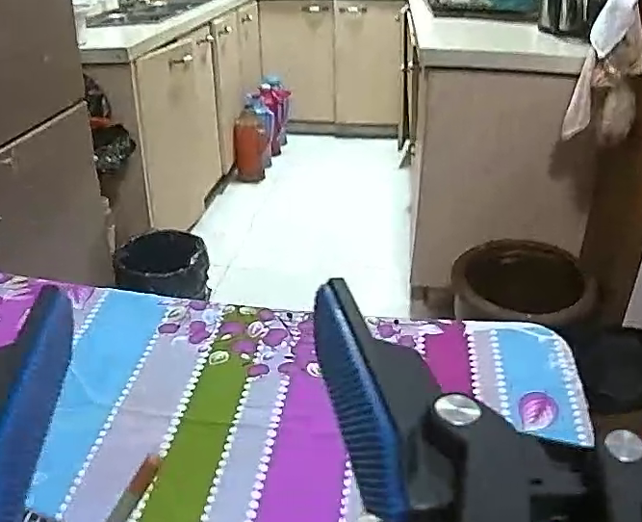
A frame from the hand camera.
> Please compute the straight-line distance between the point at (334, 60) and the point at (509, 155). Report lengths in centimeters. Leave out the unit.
159.5
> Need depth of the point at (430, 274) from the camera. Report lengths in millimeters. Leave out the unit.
1767
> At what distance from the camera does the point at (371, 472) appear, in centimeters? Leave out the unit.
8.9
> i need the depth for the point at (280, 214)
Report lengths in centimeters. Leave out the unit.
236.5
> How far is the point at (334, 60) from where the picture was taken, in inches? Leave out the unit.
112.5
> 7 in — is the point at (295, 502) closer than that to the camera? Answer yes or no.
no
